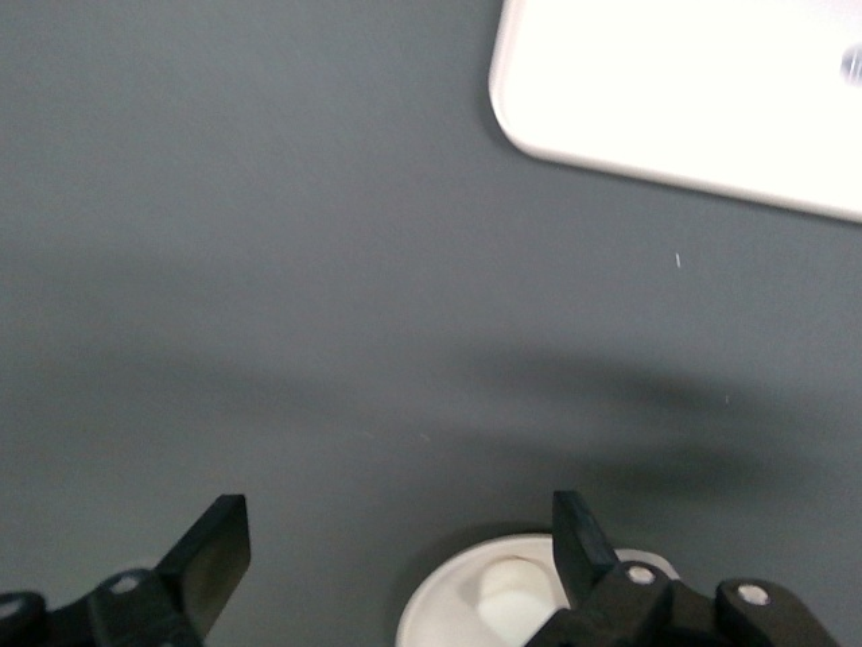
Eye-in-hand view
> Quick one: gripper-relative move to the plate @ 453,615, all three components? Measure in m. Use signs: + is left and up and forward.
[-0.023, -0.170, 0.209]
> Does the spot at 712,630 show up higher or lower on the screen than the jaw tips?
lower
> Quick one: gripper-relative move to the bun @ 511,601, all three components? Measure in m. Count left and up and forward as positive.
[-0.066, -0.158, 0.207]
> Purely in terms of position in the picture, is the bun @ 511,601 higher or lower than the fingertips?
lower
